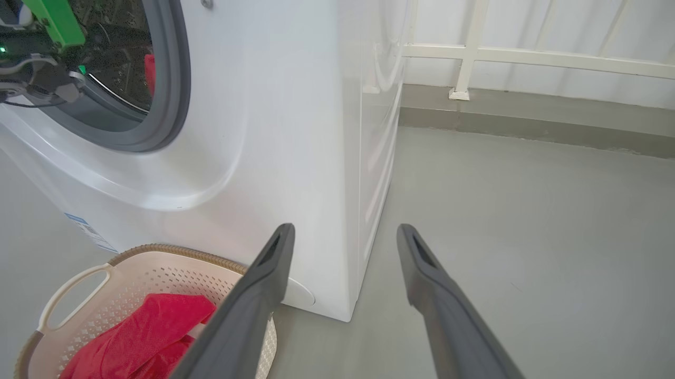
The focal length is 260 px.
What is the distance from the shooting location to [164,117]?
9.53 inches

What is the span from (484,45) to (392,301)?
84.6cm

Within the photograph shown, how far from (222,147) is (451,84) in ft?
2.915

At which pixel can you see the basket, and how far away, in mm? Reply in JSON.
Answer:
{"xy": [158, 268], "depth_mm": 405}

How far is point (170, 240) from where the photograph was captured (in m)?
0.389

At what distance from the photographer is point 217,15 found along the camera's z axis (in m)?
0.165

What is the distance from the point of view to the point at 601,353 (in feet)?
1.160

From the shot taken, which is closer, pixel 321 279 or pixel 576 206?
pixel 321 279

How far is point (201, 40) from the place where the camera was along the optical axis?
0.181 meters

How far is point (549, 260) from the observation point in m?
0.484

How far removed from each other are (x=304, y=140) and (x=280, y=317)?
34.8 cm

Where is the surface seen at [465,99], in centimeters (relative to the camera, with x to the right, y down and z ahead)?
(44.2, -29.9, 86.3)

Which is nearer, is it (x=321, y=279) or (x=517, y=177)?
(x=321, y=279)

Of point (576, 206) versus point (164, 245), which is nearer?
point (164, 245)

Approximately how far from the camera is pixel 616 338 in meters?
0.367

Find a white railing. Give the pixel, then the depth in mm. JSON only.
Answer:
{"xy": [474, 52], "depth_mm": 773}

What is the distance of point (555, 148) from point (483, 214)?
1.335 feet

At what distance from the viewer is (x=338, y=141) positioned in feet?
0.592

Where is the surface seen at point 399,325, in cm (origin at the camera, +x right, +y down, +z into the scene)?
(10.2, 21.8, 40.7)
